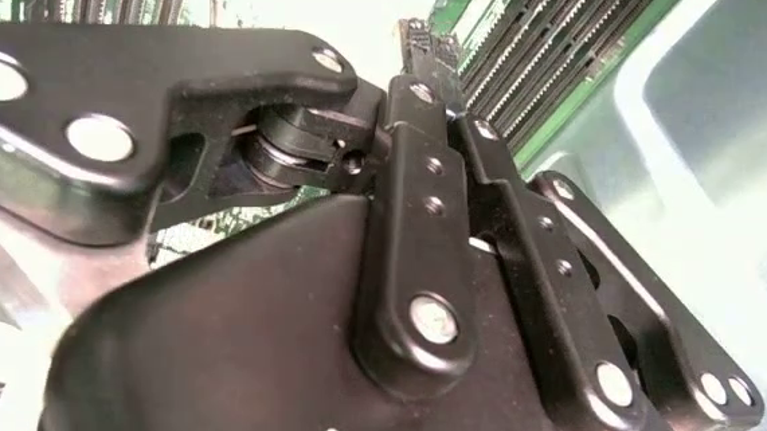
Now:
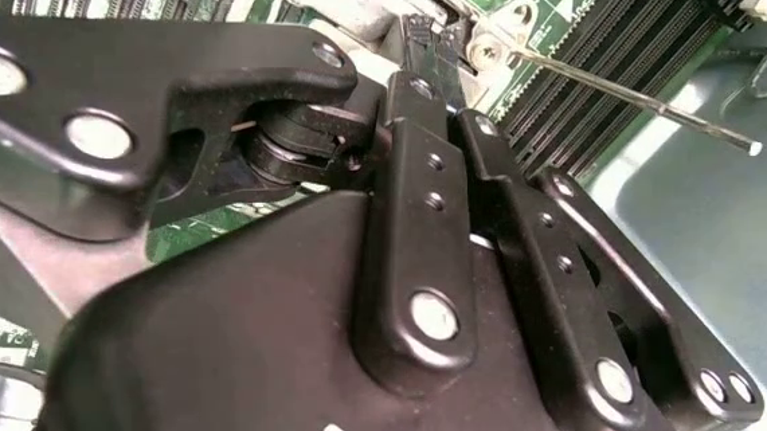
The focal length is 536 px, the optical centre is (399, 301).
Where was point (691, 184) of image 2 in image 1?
[714, 59]
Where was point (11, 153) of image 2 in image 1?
moved
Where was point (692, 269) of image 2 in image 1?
[698, 148]
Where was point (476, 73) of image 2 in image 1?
out of view
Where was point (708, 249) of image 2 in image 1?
[717, 126]
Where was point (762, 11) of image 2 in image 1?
out of view
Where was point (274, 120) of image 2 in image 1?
moved
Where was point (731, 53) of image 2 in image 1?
out of view
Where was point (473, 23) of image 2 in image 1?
out of view
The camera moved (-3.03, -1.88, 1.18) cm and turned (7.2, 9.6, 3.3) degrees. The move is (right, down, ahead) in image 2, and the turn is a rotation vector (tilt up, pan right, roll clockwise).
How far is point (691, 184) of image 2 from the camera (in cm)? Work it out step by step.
In image 1: (714, 59)
Lens distortion: small
With the camera's turn undone = (714, 59) rotated by (-7.2, -9.6, -3.3) degrees = (581, 138)
Disparity in x = 581 - 691 = -110 px
Pixels from centre = 581 - 399 = 182 px
Depth = (focal length * move right - pixels from centre * move ahead) / disparity = (536 * (-3.03) - 182 * 1.18) / (-110) = (-1624.08 - 214.76) / (-110) = -1838.84 / (-110) = 16.7 cm
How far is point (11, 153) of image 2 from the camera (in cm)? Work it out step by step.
In image 1: it moved, so can't triangulate
Depth by eye ≈ 6.4 cm
